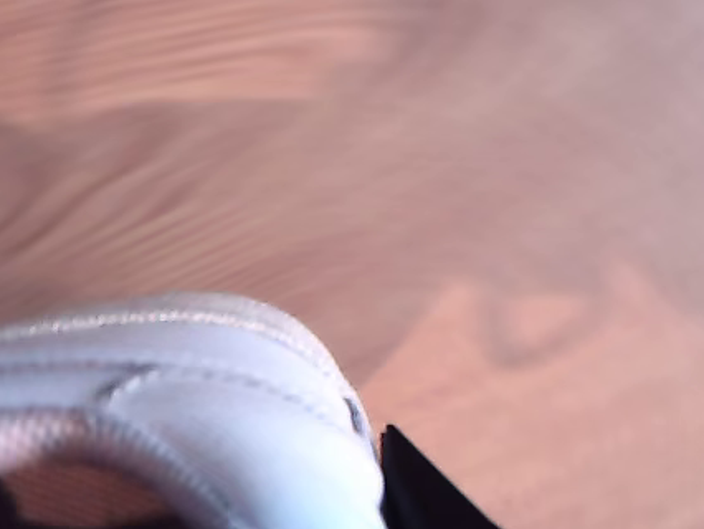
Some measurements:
Estimate depth: the spot at pixel (562, 252). Answer in inches. Round it. Return JSON. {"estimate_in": 9}
Guess how far the spot at pixel (681, 209) is from the lens. Answer in inches. Round it. Return JSON. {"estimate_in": 10}
What is the true 3D distance from the spot at pixel (532, 30) to the spot at pixel (113, 253) in inches? Round it. Return JSON. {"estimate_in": 6}
I'd like the distance from the camera to the spot at pixel (475, 397). Answer in inches. Round it. Return JSON. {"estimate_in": 9}
What's the camera depth reading for the spot at pixel (113, 253) in inches? Round it. Return JSON. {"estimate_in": 9}
